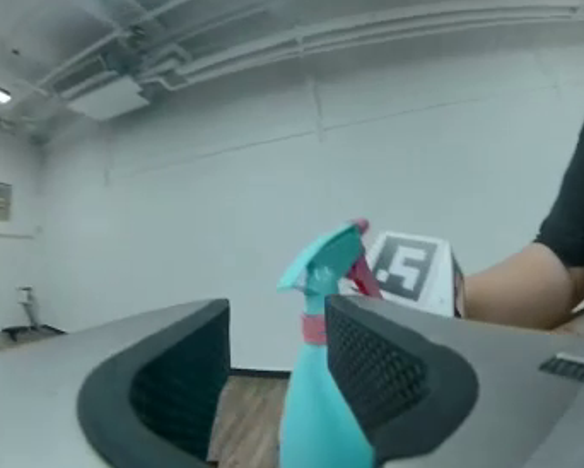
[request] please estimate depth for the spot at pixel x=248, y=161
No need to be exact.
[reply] approx. 2.7 metres
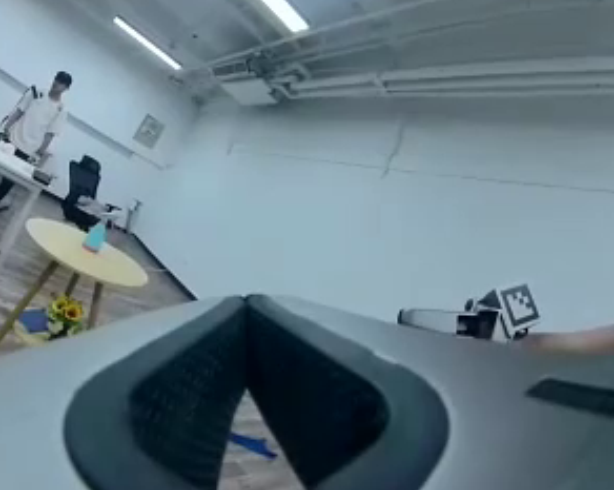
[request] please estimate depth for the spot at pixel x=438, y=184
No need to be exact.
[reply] approx. 3.0 metres
